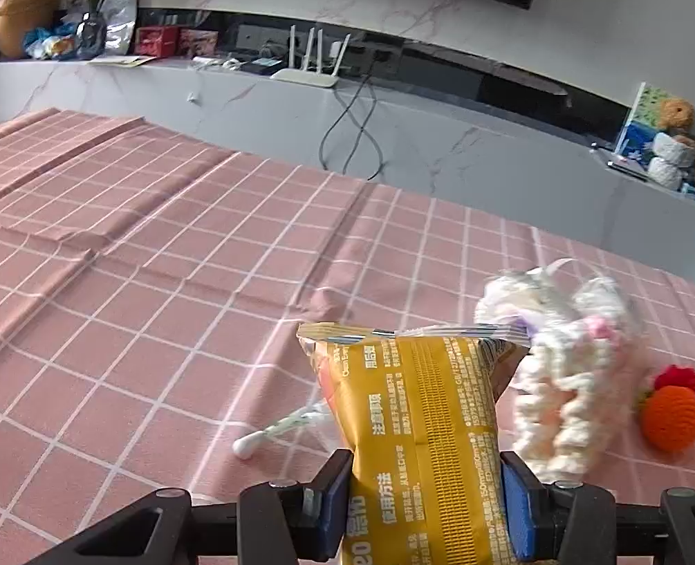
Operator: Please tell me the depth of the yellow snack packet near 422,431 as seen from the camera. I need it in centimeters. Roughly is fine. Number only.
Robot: 13
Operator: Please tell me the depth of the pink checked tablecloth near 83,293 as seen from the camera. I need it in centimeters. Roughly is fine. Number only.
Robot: 32
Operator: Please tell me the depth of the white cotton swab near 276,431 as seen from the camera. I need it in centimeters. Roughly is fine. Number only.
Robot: 24
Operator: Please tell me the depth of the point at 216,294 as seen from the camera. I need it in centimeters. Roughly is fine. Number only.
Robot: 34
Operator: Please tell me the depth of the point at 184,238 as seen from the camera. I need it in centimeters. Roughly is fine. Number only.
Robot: 40
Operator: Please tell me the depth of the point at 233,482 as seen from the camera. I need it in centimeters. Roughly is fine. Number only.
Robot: 22
